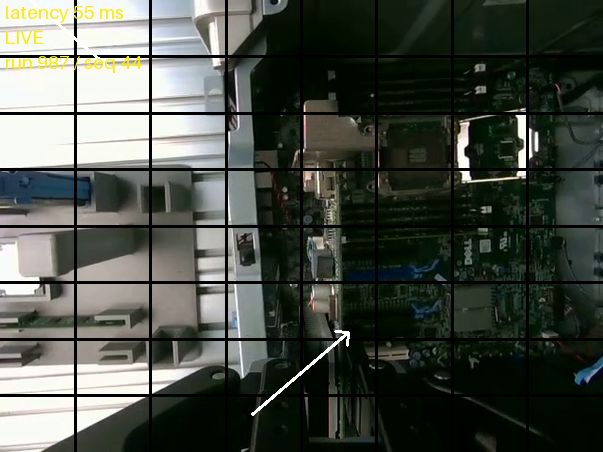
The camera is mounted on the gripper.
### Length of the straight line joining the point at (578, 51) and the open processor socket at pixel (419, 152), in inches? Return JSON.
{"estimate_in": 7.2}

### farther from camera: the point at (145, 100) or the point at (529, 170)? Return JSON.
{"estimate": "point at (145, 100)"}

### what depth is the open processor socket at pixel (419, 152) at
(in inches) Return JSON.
{"estimate_in": 14.4}

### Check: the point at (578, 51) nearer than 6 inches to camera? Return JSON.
{"estimate": false}

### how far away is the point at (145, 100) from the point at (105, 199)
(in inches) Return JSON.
{"estimate_in": 4.3}

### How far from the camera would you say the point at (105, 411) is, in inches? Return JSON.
{"estimate_in": 15.6}

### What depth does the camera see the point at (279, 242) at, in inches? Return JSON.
{"estimate_in": 14.6}

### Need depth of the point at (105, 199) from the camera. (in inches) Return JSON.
{"estimate_in": 14.0}

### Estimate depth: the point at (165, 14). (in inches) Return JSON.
{"estimate_in": 14.6}

